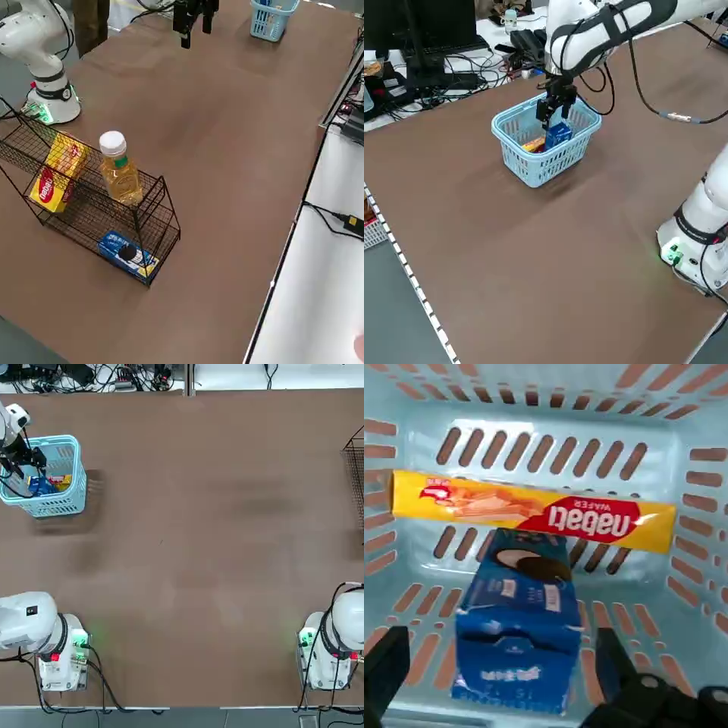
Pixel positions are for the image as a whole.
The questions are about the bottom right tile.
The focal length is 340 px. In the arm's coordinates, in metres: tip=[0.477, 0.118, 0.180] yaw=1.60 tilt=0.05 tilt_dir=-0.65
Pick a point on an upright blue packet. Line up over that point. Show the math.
Upright blue packet: pixel (516, 637)
Going straight down, the gripper lands at: (505, 629)
Gap right in the image ≈ 0.005 m
Gap up in the image ≈ -0.004 m
Image right, in the arm's axes = (cos(yaw), sin(yaw)) = (cos(1.60), sin(1.60)) = (-0.029, 1.000)
Image up, in the arm's axes = (-sin(yaw), cos(yaw)) = (-1.000, -0.029)
Move = gap right * image right + gap up * image up = 0.005 * (-0.029, 1.000) + (-0.004) * (-1.000, -0.029) = (0.004, 0.005) m
New position = tip + move = (0.477, 0.118) + (0.004, 0.005) = (0.481, 0.123) m
Length of the move = sqrt(0.004^2 + 0.005^2) = 0.006 m
Lined up before the move (within 0.02 m)? 0.006 < 0.02, so yes
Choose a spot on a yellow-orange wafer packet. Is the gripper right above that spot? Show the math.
Yellow-orange wafer packet: pixel (529, 507)
Going straight down, the gripper lands at: (505, 629)
Gap right in the image ≈ 0.009 m
Gap up in the image ≈ 0.051 m
Image right, in the arm's axes = (cos(yaw), sin(yaw)) = (cos(1.60), sin(1.60)) = (-0.029, 1.000)
Image up, in the arm's axes = (-sin(yaw), cos(yaw)) = (-1.000, -0.029)
Move = gap right * image right + gap up * image up = 0.009 * (-0.029, 1.000) + 0.051 * (-1.000, -0.029) = (-0.051, 0.008) m
New position = tip + move = (0.477, 0.118) + (-0.051, 0.008) = (0.426, 0.126) m
Length of the move = sqrt((-0.051)^2 + 0.008^2) = 0.052 m
Lined up (within 0.02 m)? 0.052 >= 0.02, so no
